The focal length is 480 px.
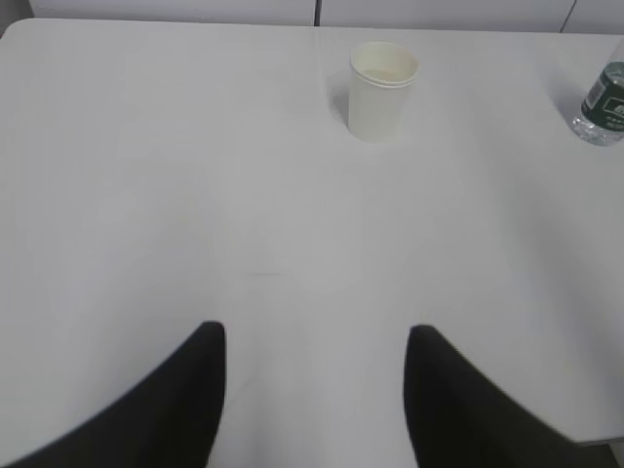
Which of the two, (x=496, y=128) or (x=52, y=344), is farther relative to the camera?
(x=496, y=128)

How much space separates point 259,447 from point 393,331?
0.437ft

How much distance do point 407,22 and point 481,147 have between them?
0.901 ft

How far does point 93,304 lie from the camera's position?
14.97 inches

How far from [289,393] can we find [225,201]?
19.4 cm

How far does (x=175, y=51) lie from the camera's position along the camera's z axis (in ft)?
2.026

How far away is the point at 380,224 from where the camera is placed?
0.457 meters

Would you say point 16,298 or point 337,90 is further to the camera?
point 337,90

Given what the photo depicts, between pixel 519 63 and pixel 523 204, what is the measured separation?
27.0 cm

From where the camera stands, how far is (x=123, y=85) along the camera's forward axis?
563mm

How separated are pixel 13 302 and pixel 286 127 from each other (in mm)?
309

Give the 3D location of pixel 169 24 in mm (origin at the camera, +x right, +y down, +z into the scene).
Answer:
(-194, -263, 657)

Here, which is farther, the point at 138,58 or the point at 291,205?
the point at 138,58

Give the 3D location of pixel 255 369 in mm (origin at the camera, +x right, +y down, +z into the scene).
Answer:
(-42, 112, 356)

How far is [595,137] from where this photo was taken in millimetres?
558

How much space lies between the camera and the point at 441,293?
411mm

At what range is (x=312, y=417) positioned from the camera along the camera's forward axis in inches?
13.25

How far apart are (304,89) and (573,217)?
329 mm

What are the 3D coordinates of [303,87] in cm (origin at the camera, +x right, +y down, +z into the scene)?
(-1.0, -16.1, 59.0)

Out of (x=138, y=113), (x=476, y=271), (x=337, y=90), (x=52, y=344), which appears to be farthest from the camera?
(x=337, y=90)

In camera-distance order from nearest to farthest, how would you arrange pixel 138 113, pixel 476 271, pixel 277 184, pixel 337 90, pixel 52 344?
pixel 52 344
pixel 476 271
pixel 277 184
pixel 138 113
pixel 337 90

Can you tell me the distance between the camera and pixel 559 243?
457 mm

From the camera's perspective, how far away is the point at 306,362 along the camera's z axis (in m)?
0.362
